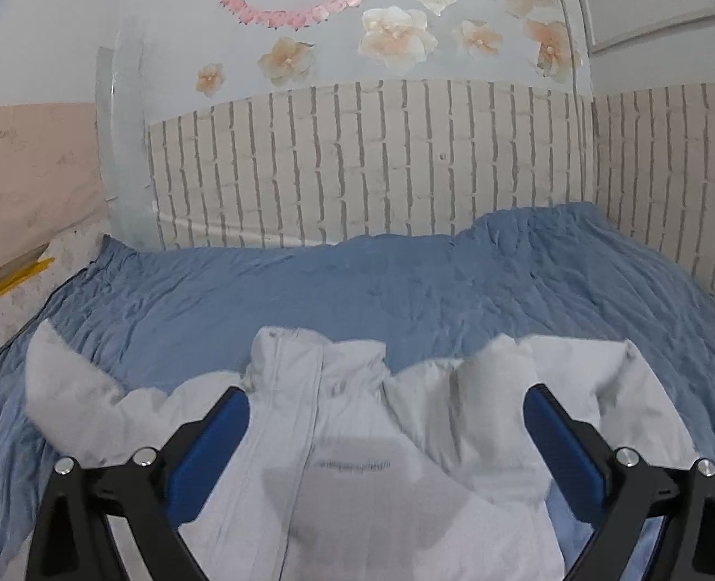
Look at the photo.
Operator: In terms of depth, which comes first from the camera: the brick-pattern wall at pixel <384, 160> or the pale grey jacket at pixel <361, 474>? Format: JSON
Robot: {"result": "pale grey jacket"}
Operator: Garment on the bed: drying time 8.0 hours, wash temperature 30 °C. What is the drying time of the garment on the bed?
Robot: 8.0 hours
Operator: Tell me the distance between the surface at <361, 165> and the pale grey jacket at pixel <361, 474>. Give it in cm. Roughly is fine. Format: JSON
Robot: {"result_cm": 106}
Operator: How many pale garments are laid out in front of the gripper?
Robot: One
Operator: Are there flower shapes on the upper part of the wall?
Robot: Yes, there are.
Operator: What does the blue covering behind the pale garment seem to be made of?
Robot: It seems to be made of soft fabric.
Operator: Estimate the camera's range to the blue sheet at pixel <438, 279>. Give it in cm. Roughly is fine. Format: JSON
Robot: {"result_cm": 83}
